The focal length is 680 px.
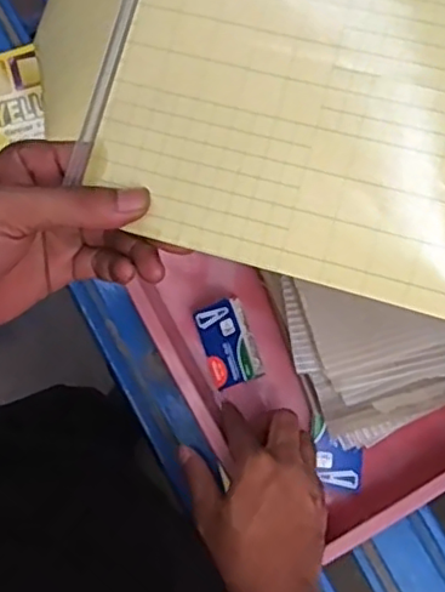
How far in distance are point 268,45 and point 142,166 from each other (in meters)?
0.084

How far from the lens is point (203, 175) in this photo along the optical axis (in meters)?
0.324

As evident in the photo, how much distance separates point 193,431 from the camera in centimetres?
56.8

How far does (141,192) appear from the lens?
12.75 inches

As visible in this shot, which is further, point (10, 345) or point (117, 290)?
point (10, 345)

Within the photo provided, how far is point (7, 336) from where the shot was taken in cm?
145.0

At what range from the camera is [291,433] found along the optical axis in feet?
1.671

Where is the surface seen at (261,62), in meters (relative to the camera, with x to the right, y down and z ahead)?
(0.019, -0.112, 0.318)

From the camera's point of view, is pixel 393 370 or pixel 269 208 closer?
pixel 269 208

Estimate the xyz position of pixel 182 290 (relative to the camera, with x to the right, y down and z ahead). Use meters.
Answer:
(-0.034, -0.005, 0.584)

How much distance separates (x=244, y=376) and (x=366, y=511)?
0.138 meters

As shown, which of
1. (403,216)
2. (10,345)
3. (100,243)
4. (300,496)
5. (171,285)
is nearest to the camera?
(403,216)

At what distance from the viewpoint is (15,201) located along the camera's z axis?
30.8cm

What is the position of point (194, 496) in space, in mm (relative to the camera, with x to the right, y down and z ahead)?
(-19, 142, 497)

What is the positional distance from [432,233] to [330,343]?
20.7cm

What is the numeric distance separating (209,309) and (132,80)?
0.848 feet

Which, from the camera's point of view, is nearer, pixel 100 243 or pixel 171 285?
pixel 100 243

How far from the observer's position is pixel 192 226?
0.323 metres

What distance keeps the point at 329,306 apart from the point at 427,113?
0.216 metres

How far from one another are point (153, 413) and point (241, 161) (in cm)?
31.0

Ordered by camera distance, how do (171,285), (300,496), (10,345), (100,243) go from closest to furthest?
(100,243)
(300,496)
(171,285)
(10,345)

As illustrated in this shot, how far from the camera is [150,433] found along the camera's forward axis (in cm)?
57.0

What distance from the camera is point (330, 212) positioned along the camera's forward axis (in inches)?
12.20
